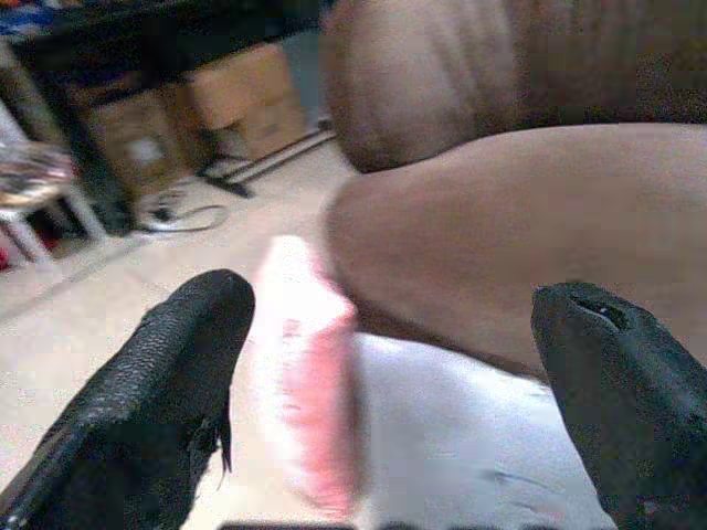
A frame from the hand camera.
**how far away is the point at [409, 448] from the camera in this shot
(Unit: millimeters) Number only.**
408

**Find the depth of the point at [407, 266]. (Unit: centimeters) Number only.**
51.0

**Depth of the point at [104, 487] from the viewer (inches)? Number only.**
2.2

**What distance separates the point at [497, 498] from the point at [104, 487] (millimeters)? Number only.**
364

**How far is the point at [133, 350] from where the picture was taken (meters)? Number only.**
0.066

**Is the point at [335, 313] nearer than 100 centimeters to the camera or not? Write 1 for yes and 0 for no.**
1

